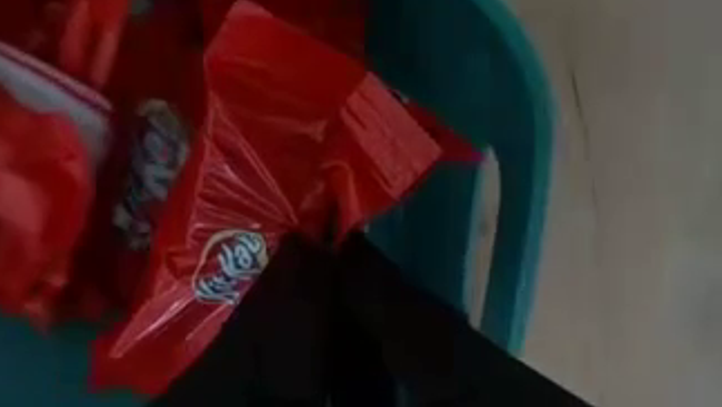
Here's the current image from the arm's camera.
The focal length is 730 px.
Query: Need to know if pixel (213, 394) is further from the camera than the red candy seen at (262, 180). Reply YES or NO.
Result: NO.
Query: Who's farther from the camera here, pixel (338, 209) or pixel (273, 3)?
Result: pixel (273, 3)
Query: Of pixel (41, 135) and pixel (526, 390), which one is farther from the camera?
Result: pixel (41, 135)
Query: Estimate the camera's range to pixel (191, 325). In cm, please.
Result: 11.7
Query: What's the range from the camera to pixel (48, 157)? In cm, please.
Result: 11.3
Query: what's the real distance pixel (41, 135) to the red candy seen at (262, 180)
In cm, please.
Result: 4.0
